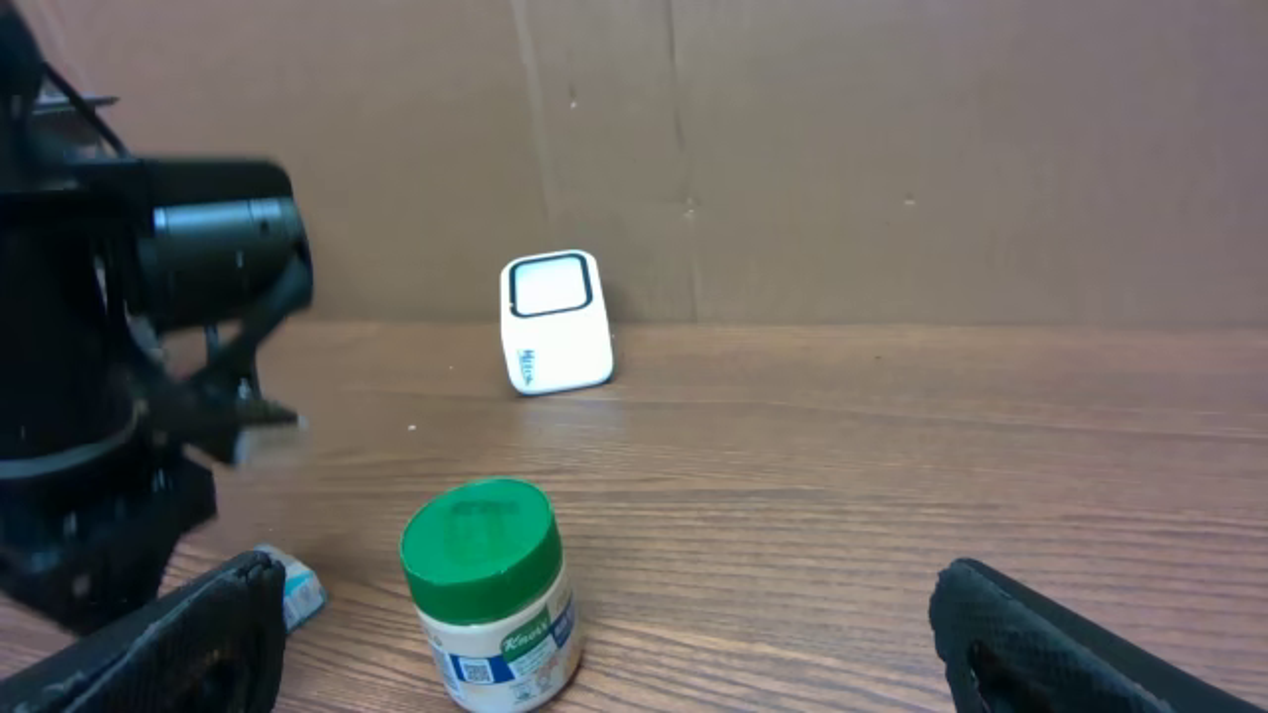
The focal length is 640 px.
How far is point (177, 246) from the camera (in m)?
0.236
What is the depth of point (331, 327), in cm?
78.6
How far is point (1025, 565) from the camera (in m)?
0.321
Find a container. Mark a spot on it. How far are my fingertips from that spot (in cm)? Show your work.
Where the fingertips would meet: at (626, 589), depth: about 9.5 cm
Container: at (482, 547), depth: about 26.1 cm
Forward = object depth - fingertip depth = 26.1 - 9.5 = 16.6 cm
Right of the fingertips: about -5.9 cm
Down from the fingertips: about 4.4 cm
Total distance = sqrt(forward^2 + right^2 + down^2) = sqrt(16.6^2 + (-5.9)^2 + 4.4^2) = 18.2 cm
